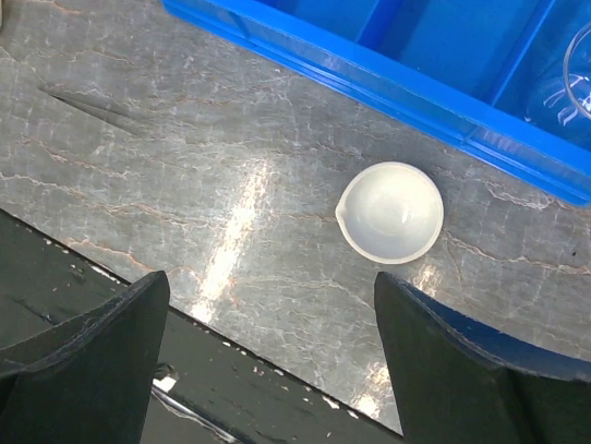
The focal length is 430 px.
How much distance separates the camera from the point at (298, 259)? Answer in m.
Estimated at 0.310 m.
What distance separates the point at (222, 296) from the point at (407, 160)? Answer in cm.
Straight line: 16.6 cm.
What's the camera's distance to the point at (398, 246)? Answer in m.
Looks like 0.280 m.
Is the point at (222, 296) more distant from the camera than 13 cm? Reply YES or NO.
YES
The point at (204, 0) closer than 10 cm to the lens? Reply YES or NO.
NO
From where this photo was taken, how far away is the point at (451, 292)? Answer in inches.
Maybe 11.4 in.
